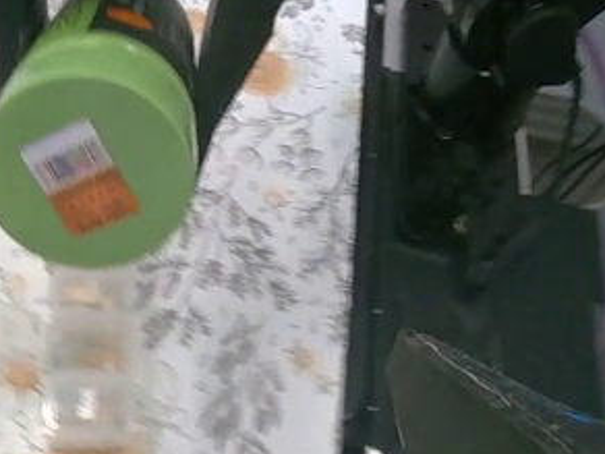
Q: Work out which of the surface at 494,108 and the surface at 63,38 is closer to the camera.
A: The surface at 63,38.
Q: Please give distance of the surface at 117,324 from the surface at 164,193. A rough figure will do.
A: 0.22 m.
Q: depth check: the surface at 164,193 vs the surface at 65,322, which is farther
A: The surface at 65,322.
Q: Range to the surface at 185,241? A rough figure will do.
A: 0.42 m.
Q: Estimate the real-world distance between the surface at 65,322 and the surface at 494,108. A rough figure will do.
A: 0.26 m.
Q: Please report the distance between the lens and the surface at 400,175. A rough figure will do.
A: 0.48 m.
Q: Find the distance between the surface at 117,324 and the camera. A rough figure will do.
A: 0.38 m.
